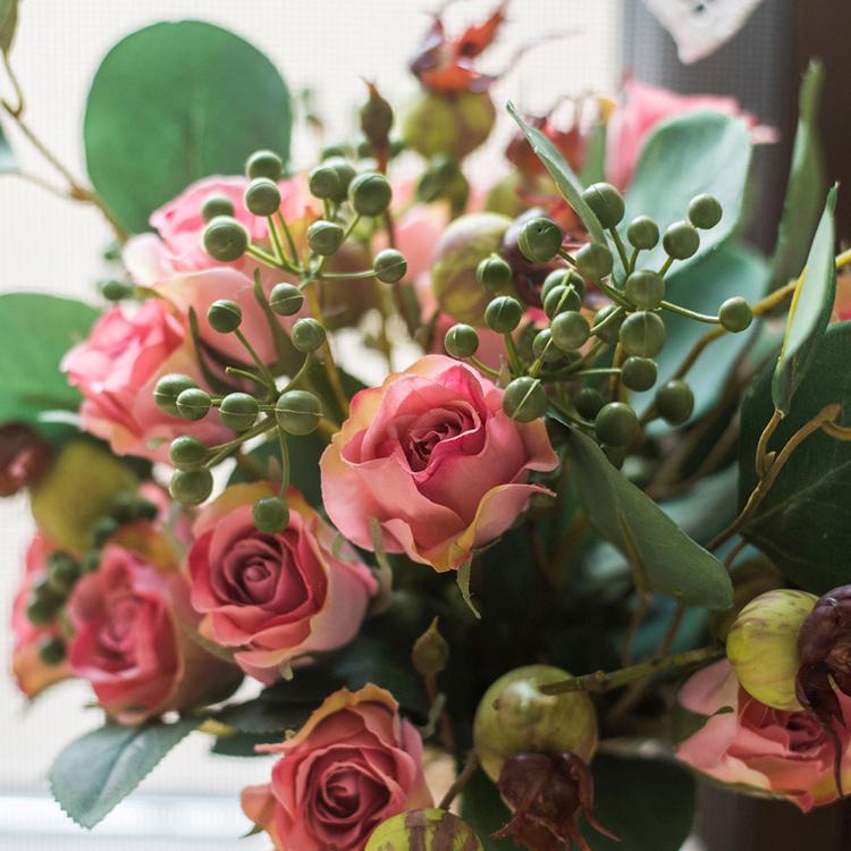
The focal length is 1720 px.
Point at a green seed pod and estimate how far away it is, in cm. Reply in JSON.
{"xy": [532, 718], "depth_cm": 33.0}
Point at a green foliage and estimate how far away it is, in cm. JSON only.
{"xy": [178, 114], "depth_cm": 40.9}
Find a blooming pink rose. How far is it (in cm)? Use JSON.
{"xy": [431, 464], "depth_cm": 31.5}
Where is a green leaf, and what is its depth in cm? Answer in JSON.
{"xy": [808, 311], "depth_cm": 28.5}
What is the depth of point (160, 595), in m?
0.385
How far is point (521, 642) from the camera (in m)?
0.396
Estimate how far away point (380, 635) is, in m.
0.379
